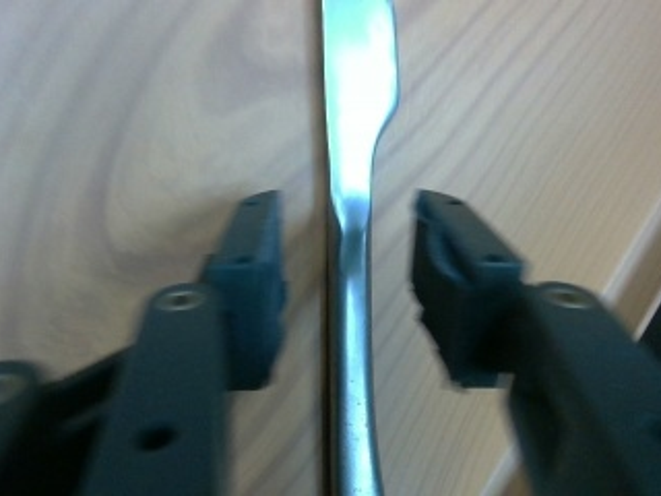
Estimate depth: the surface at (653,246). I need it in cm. approximately 16 cm
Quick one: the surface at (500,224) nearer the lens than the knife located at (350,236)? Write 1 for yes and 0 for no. 0
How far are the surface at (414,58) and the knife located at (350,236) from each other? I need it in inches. approximately 2 in
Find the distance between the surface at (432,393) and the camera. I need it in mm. approximately 139 mm
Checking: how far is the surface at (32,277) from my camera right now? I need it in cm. approximately 10 cm
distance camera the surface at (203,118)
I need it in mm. approximately 107 mm
